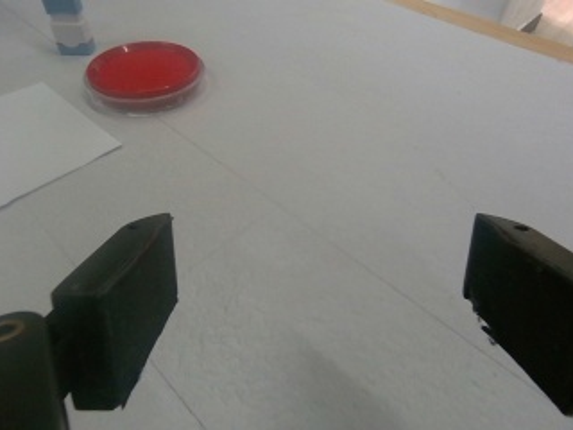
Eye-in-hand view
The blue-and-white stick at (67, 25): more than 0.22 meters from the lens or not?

yes

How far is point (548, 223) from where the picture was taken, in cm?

20 centimeters

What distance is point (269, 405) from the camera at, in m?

0.14 meters

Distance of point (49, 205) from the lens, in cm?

19 centimeters

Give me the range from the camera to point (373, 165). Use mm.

226 millimeters

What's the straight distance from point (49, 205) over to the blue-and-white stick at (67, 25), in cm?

17 centimeters

